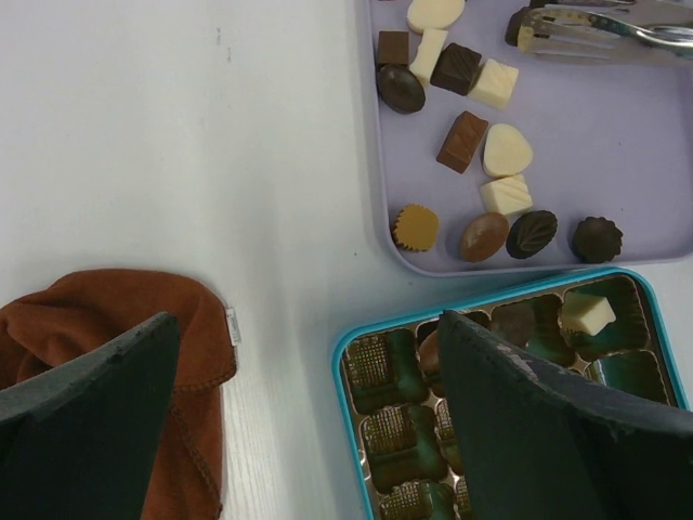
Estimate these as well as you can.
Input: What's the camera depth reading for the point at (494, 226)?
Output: Approximately 0.301 metres.
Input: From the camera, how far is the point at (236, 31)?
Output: 0.322 metres.
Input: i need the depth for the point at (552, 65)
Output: Maybe 0.336 metres.
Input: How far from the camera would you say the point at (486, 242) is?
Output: 0.301 metres, roughly.
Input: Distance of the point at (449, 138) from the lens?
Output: The camera is 0.313 metres from the point at (449, 138).
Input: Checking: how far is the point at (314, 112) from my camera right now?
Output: It's about 0.320 metres away.
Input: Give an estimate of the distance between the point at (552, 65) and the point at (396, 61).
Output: It's about 0.114 metres.
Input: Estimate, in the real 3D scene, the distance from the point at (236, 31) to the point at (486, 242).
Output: 0.222 metres or so.
